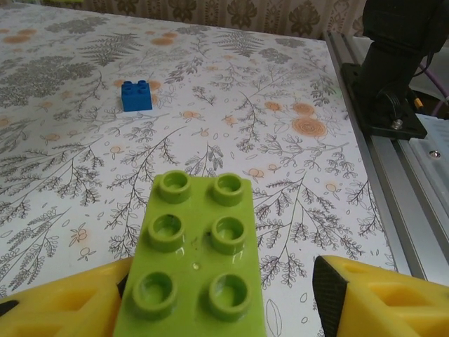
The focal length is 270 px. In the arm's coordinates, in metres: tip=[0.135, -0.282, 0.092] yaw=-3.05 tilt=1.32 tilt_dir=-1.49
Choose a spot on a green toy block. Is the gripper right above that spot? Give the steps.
Green toy block: at (193, 281)
Spot straight below the gripper: (232, 269)
Offset right in the image ≈ -0.011 m
Offset up in the image ≈ -0.018 m
Image right, in the arm's axes = (cos(yaw), sin(yaw)) = (cos(-3.05), sin(-3.05)) = (-0.996, -0.091)
Image up, in the arm's axes = (-sin(yaw), cos(yaw)) = (0.091, -0.996)
Move = offset right * image right + offset up * image up = -0.011 * (-0.996, -0.091) + (-0.018) * (0.091, -0.996) = (0.009, 0.019) m
Goal = tip + move = (0.135, -0.282) + (0.009, 0.019) = (0.144, -0.263) m
Length of the move = sqrt(0.009^2 + 0.019^2) = 0.021 m
Lined up (within 0.02 m)? 0.021 >= 0.02, so no
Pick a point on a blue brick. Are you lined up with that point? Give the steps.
Blue brick: at (136, 96)
Spot straight below the gripper: (232, 269)
Offset right in the image ≈ -0.101 m
Offset up in the image ≈ 0.233 m
Image right, in the arm's axes = (cos(yaw), sin(yaw)) = (cos(-3.05), sin(-3.05)) = (-0.996, -0.091)
Image up, in the arm's axes = (-sin(yaw), cos(yaw)) = (0.091, -0.996)
Move = offset right * image right + offset up * image up = -0.101 * (-0.996, -0.091) + 0.233 * (0.091, -0.996) = (0.122, -0.223) m
Goal = tip + move = (0.135, -0.282) + (0.122, -0.223) = (0.257, -0.505) m
Length of the move = sqrt(0.122^2 + (-0.223)^2) = 0.254 m
Lined up (within 0.02 m)? 0.254 >= 0.02, so no
